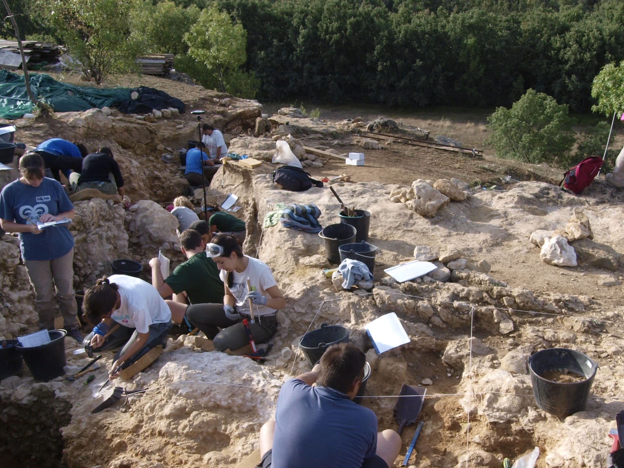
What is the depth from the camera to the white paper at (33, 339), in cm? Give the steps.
Opposite edges: (20, 344), (50, 335)
Physical size parallel to the image plane ≈ 27.6 cm
Size in the image = √((50 - 20)² + (344 - 335)²) = 31 px
Focal length ≈ 580 px
Depth = focal length · physical size / size in the image = 580 · 27.6 / 31 = 516.4 cm
